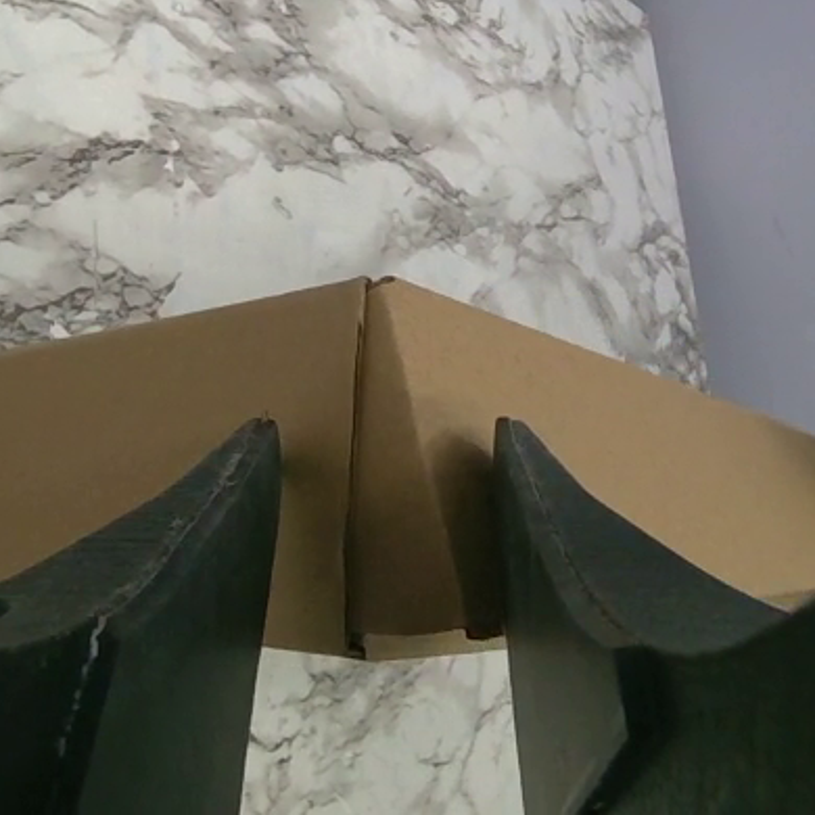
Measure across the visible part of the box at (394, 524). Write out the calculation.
True size ≈ 6.2 cm
Edges: (383, 656), (416, 286)
Size in pixels = sqrt((416 - 383)^2 + (656 - 286)^2) = 371 px
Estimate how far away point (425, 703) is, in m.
0.429
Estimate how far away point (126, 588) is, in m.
0.080
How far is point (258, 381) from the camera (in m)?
0.161
